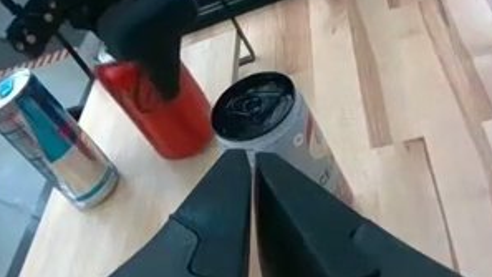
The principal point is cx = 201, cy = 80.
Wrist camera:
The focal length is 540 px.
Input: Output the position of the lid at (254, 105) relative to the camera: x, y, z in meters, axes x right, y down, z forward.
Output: (0.031, 0.015, 0.318)
